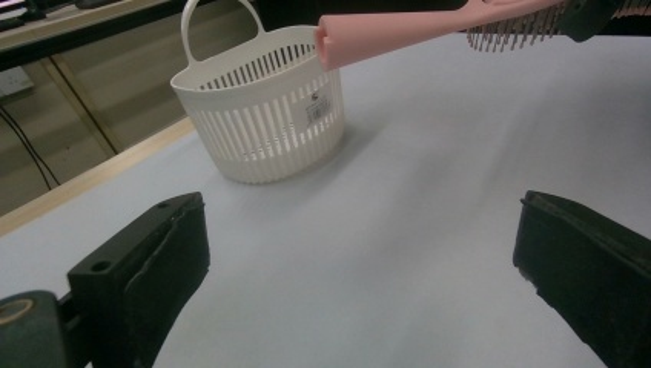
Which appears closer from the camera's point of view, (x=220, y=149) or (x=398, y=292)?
(x=398, y=292)

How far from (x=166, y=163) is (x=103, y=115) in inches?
46.74

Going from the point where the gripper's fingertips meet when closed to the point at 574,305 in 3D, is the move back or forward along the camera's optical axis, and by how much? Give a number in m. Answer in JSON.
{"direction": "back", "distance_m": 0.040}

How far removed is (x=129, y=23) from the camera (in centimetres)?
99.9

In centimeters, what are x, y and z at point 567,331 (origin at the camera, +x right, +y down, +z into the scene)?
(12.7, 7.8, 17.4)

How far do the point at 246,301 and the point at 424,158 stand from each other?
0.20m

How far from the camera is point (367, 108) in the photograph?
39.8cm

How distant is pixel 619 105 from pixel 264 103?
33.8 centimetres

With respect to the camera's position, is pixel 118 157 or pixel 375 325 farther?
pixel 118 157

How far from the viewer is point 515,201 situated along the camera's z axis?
24.9 centimetres

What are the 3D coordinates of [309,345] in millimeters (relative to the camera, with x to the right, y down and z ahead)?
(-10, 93, 191)

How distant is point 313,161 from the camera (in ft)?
1.06

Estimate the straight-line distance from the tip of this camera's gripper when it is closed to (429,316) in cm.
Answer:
11.7

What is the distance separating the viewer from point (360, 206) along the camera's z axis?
0.893 ft

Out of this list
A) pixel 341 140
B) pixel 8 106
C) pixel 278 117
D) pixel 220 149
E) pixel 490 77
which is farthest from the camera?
pixel 8 106

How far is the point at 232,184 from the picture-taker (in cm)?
32.5

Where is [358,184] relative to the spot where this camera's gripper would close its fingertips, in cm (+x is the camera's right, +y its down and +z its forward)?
(1.9, -0.7, 18.0)

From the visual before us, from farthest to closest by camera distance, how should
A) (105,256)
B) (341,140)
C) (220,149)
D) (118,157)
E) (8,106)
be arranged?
(8,106) → (118,157) → (341,140) → (220,149) → (105,256)

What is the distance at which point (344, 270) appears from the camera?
22.7 centimetres

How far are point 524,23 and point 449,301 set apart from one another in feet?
0.58

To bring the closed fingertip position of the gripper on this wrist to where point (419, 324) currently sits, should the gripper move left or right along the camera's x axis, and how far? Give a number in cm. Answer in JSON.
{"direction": "right", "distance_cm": 4.4}

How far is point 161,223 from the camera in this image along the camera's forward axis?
0.241 ft

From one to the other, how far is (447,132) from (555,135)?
93 millimetres

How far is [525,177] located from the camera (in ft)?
0.87

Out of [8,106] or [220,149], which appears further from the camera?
[8,106]

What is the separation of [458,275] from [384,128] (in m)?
0.19

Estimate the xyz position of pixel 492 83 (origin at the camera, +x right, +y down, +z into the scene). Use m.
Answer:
(0.196, -0.119, 0.392)
